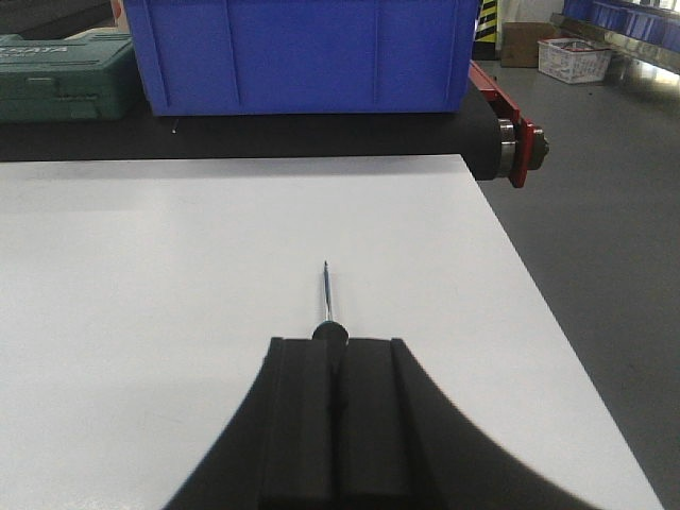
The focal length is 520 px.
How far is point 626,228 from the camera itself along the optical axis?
1.98 m

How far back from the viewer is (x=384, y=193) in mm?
628

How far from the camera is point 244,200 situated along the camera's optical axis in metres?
0.62

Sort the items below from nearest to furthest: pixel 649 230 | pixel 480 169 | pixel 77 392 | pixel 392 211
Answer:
pixel 77 392 < pixel 392 211 < pixel 480 169 < pixel 649 230

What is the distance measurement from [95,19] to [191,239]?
48.46 inches

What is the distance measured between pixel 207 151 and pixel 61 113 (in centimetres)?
21.2

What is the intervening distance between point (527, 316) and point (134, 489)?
0.30m

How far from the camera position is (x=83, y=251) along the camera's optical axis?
1.734ft

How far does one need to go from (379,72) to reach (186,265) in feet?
1.27

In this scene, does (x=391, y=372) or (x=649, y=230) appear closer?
(x=391, y=372)

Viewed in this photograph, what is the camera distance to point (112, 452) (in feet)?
1.06

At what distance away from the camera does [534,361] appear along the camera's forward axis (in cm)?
38.3

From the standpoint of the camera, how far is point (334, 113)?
29.73 inches

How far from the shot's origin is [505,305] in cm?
44.0

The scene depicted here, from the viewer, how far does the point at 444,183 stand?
2.129ft

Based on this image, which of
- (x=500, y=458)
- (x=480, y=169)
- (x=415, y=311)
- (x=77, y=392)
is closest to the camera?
(x=500, y=458)

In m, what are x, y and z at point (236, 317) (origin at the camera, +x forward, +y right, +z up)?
(0.432, -0.084, -0.066)

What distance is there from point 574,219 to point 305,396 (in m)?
2.16

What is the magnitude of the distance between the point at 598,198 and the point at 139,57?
2.00m

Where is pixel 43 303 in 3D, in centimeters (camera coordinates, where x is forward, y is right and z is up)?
(45.4, -25.3, -5.7)

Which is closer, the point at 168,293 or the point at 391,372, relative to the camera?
the point at 391,372

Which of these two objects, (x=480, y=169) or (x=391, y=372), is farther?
(x=480, y=169)

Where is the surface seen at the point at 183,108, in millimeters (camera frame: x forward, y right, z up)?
(752, -221, 181)
